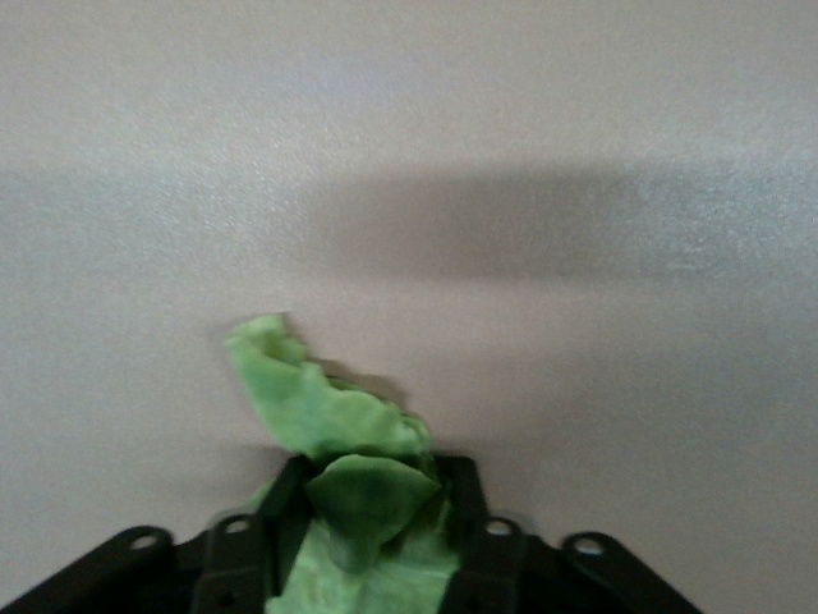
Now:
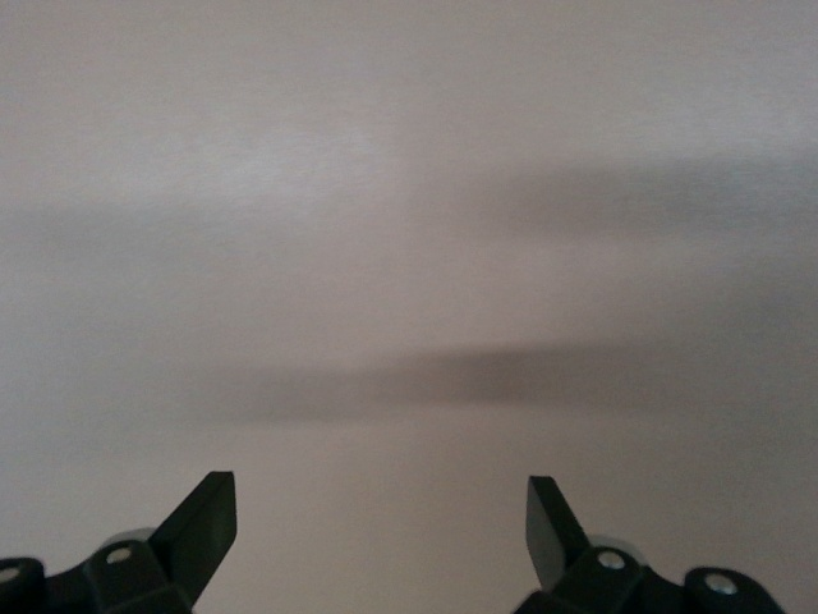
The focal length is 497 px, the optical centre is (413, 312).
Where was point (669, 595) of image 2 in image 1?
on the gripper
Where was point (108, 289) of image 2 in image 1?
[84, 483]
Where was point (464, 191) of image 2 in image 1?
[711, 378]
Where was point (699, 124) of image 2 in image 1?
out of view
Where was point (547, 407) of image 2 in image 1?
out of view
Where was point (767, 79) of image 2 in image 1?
out of view
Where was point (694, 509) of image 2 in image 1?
out of view
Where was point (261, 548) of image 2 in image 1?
out of view
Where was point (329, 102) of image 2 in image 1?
[512, 222]
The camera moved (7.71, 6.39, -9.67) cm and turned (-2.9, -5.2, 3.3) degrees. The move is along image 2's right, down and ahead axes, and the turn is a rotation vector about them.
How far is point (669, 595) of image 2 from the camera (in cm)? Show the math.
Match in image 1: it moves with the camera, so can't triangulate
Depth by eye ≈ 10.0 cm
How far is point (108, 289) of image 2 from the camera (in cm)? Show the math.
Match in image 1: (84, 483)
Lens distortion: small
With the camera's turn undone = (84, 483) rotated by (2.9, 5.2, -3.3) degrees = (159, 463)
Disparity in y = 463 - 289 = 174 px
Pixels from centre = 463 - 312 = 151 px
Depth = (focal length * move down - pixels from centre * move ahead) / disparity = (497 * 6.39 - 151 * (-9.67)) / 174 = (3175.83 - (-1460.17)) / 174 = 4636 / 174 = 26.6 cm
